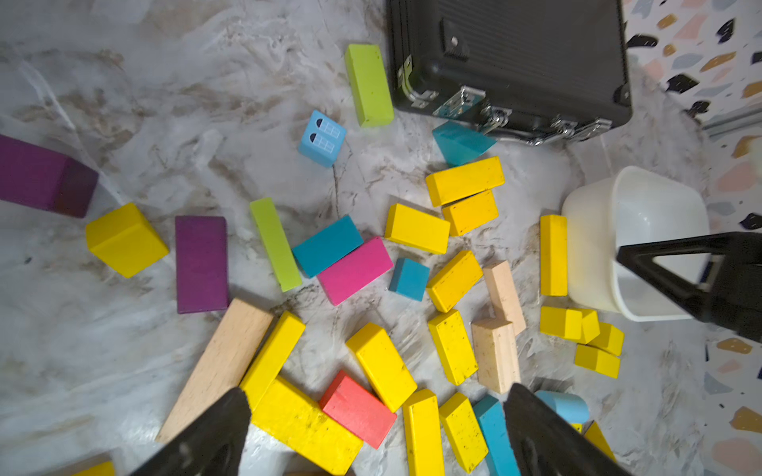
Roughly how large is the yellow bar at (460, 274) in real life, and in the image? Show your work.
True span ~ 6.1 cm
Edge pixels: (433, 302), (476, 259)
Span in pixels = sqrt((476 - 433)**2 + (302 - 259)**2) = 61 px
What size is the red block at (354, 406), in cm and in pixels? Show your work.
True span ~ 6.2 cm
Edge pixels: (328, 387), (388, 432)
Span in pixels = sqrt((388 - 328)**2 + (432 - 387)**2) = 75 px
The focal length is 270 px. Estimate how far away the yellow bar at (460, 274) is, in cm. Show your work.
Distance = focal length * true span / span in pixels = 270 * 6.1 / 61 = 27.0 cm
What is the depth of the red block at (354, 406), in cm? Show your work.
Distance = focal length * true span / span in pixels = 270 * 6.2 / 75 = 22.3 cm
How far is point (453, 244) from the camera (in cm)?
27.6
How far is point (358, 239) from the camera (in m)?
0.208
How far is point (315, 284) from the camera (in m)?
0.218
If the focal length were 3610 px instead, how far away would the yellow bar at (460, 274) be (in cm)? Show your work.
Distance = focal length * true span / span in pixels = 3610 * 6.1 / 61 = 361.0 cm
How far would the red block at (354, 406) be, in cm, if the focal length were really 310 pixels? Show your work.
Distance = focal length * true span / span in pixels = 310 * 6.2 / 75 = 25.6 cm
